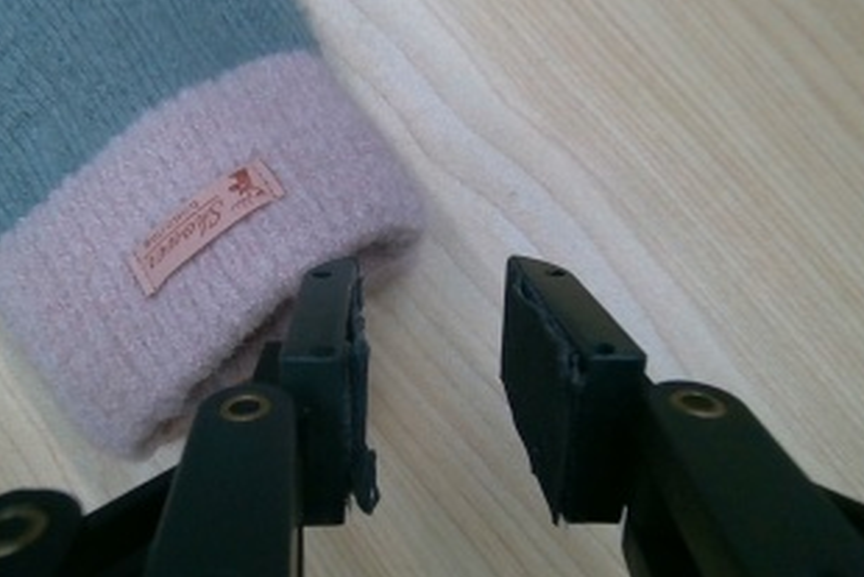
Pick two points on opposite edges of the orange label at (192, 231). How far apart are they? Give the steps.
Physical size ≈ 3.4 cm
Edges: (137, 274), (270, 172)
Size in pixels = sqrt((270 - 137)^2 + (274 - 172)^2) = 168 px
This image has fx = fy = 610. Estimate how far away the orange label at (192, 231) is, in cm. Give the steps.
Depth = focal length * physical size / size in pixels = 610 * 3.4 / 168 = 12.3 cm
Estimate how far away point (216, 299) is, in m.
0.12
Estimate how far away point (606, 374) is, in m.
0.07
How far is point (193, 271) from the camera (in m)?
0.12
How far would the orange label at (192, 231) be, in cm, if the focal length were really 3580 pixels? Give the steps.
Depth = focal length * physical size / size in pixels = 3580 * 3.4 / 168 = 72.5 cm
